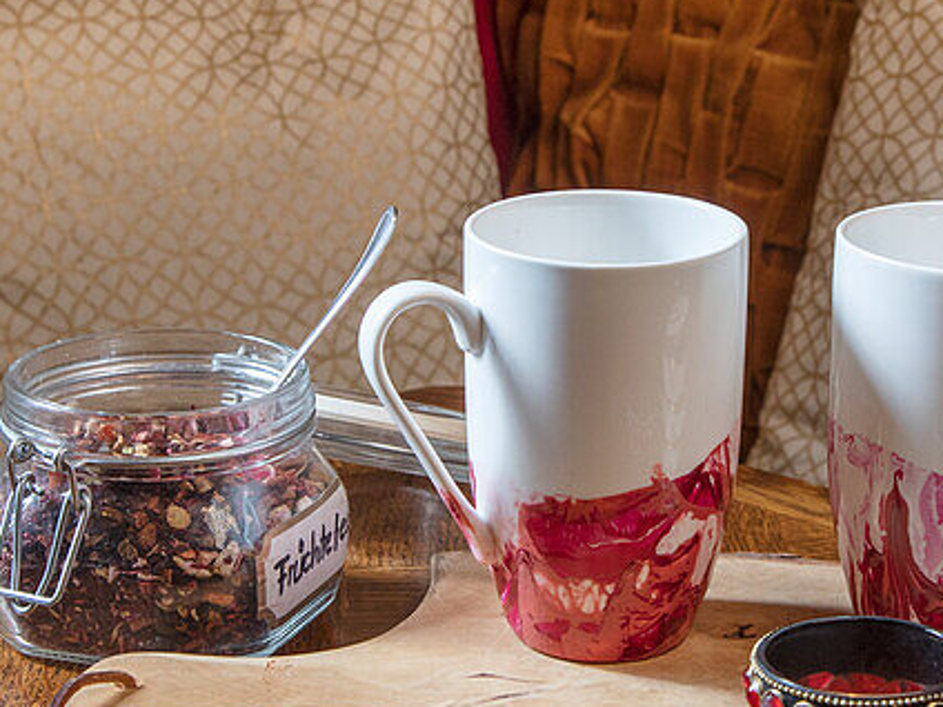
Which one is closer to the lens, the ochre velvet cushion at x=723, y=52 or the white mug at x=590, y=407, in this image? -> the white mug
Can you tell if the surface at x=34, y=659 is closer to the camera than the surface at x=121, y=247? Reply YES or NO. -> YES
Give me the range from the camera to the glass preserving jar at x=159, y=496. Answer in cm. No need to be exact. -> 101cm
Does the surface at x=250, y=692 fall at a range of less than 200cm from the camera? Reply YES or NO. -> YES
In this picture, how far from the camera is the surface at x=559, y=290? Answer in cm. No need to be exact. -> 94cm
